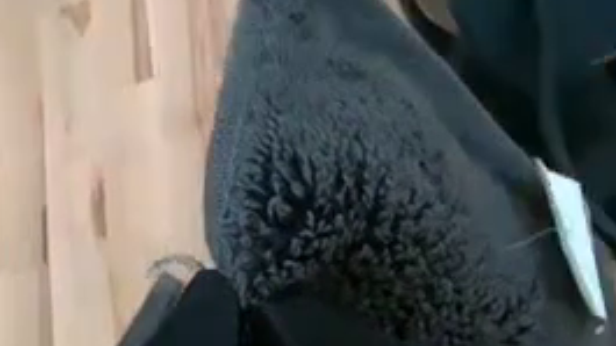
The surface at 166,124 lies at roughly 0.517 m from the camera.
The surface at 129,305 is at a depth of 0.474 m.
The distance from the surface at 117,126 to the surface at 166,124 is 0.037 m.
The distance from the camera to the surface at 101,138 comes out to 0.523 m.
The camera is separated from the surface at 254,193 by 0.113 m.
Comparing the surface at 149,177 and the surface at 572,19, the smaller distance from the camera belongs to the surface at 572,19.
